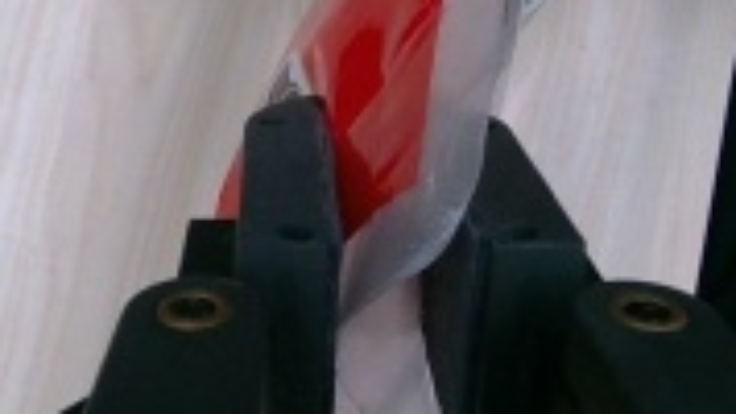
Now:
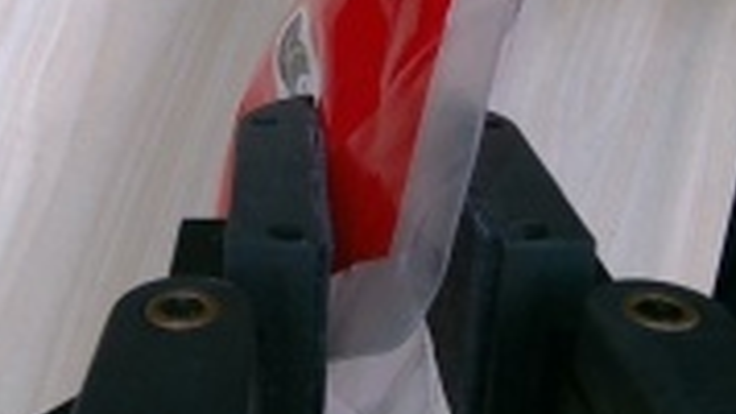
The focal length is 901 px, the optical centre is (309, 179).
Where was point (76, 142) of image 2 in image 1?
[86, 251]
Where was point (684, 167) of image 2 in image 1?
[660, 204]
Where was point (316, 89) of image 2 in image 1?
on the gripper
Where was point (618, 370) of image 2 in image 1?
on the gripper
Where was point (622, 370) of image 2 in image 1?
on the gripper
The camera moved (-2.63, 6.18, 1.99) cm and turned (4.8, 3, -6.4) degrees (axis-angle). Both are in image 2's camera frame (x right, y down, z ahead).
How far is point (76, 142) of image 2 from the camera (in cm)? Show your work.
Same point in image 1: (86, 251)
Lens distortion: small
With the camera's turn undone = (86, 251) rotated by (-4.8, -3, 6.4) degrees = (22, 300)
Parallax in y = 300 - 142 = 158 px
Pixels from centre = 300 - 179 = 121 px
Depth = (focal length * move down - pixels from centre * move ahead) / parallax = (901 * 6.18 - 121 * 1.99) / 158 = (5568.18 - 240.79) / 158 = 5327.39 / 158 = 33.7 cm
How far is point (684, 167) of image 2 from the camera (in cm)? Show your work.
Same point in image 1: (660, 204)
Lens distortion: small
With the camera's turn undone = (660, 204) rotated by (-4.8, -3, 6.4) degrees = (600, 315)
Parallax in y = 315 - 167 = 148 px
Pixels from centre = 315 - 179 = 136 px
Depth = (focal length * move down - pixels from centre * move ahead) / parallax = (901 * 6.18 - 136 * 1.99) / 148 = (5568.18 - 270.64) / 148 = 5297.54 / 148 = 35.8 cm
